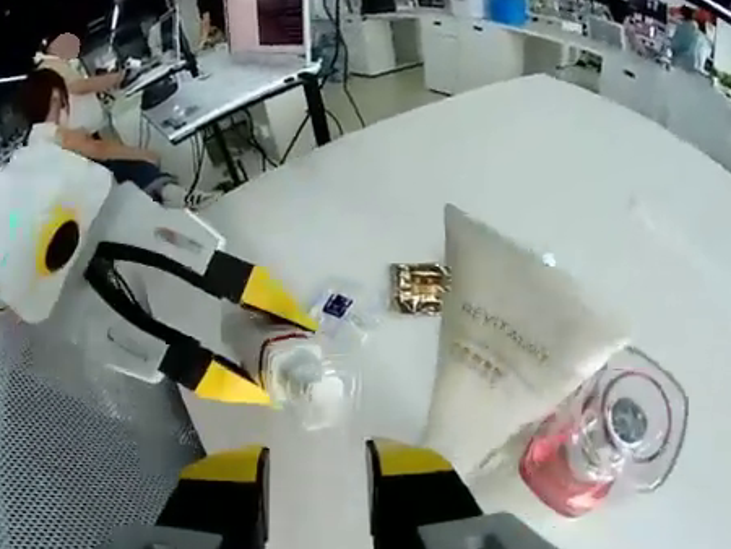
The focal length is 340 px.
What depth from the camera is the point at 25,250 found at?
0.243 ft

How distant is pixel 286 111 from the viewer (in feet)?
6.055

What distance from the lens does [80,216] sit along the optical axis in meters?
0.098

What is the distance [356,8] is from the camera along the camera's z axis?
8.784 feet

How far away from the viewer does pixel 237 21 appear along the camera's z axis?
53.5cm

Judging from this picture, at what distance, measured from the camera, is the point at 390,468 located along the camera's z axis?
0.084 metres

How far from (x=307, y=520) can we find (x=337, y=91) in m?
3.443

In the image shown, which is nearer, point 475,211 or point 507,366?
point 507,366

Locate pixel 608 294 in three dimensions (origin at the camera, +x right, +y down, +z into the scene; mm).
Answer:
(249, 17, 283)

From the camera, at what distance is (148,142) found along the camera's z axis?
1.384m

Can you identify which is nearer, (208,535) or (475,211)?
(208,535)

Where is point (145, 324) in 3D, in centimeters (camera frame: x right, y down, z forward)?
(-11.0, 2.4, 14.5)

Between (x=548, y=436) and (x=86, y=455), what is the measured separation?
0.979 ft

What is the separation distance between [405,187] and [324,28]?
156.43 inches

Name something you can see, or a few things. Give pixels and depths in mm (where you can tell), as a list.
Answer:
- white table [566,148]: 486 mm
- mesh chair [60,457]

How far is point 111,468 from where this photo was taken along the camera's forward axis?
7.18 inches

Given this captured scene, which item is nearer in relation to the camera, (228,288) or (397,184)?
(228,288)

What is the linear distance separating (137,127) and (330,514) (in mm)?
1810
